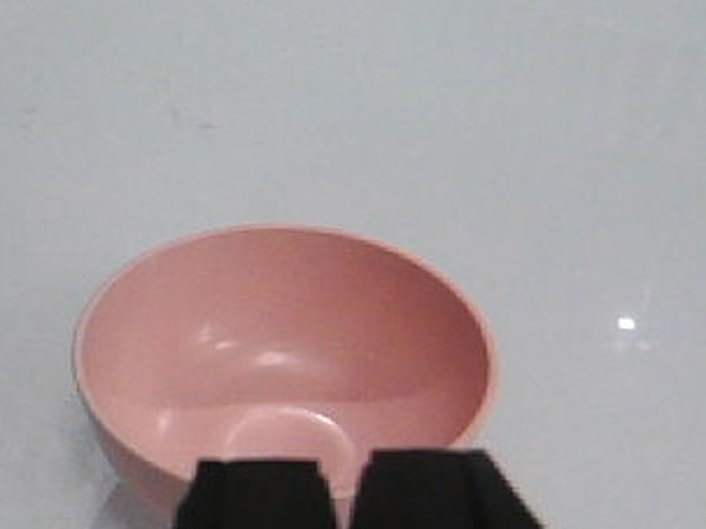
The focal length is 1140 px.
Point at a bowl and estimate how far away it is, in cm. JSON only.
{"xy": [248, 339], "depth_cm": 41.7}
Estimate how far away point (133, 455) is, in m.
0.321
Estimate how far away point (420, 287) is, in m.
0.402
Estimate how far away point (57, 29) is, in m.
0.677
